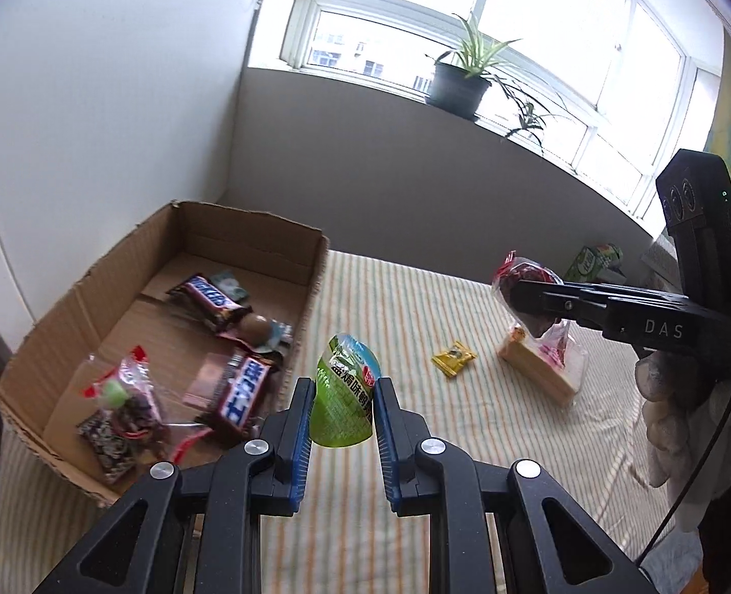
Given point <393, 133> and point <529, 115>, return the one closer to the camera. Point <529, 115>
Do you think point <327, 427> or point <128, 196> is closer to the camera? Point <327, 427>
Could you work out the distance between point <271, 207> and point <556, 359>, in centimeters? 69.0 cm
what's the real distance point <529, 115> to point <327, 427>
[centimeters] 65.4 cm
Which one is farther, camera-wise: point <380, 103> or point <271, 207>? Point <271, 207>
